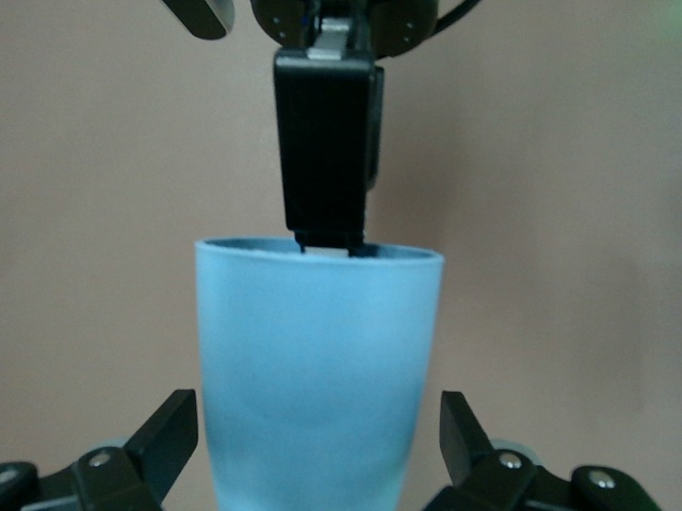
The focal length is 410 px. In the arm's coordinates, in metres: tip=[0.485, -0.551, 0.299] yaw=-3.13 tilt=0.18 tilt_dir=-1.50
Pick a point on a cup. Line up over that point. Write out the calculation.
Cup: at (317, 373)
Going straight down, the gripper lands at: (318, 416)
Error right in the picture ~ 0.002 m
Error up in the picture ~ 0.023 m
Picture right, in the arm's axes = (cos(yaw), sin(yaw)) = (cos(-3.13), sin(-3.13)) = (-1.000, -0.012)
Picture up, in the arm's axes = (-sin(yaw), cos(yaw)) = (0.012, -1.000)
Move = error right * picture right + error up * picture up = 0.002 * (-1.000, -0.012) + 0.023 * (0.012, -1.000) = (-0.002, -0.023) m
Target = tip + move = (0.485, -0.551) + (-0.002, -0.023) = (0.483, -0.574) m
Length of the move = sqrt((-0.002)**2 + (-0.023)**2) = 0.023 m
Already lined up (within 0.02 m)? 0.023 >= 0.02, so no
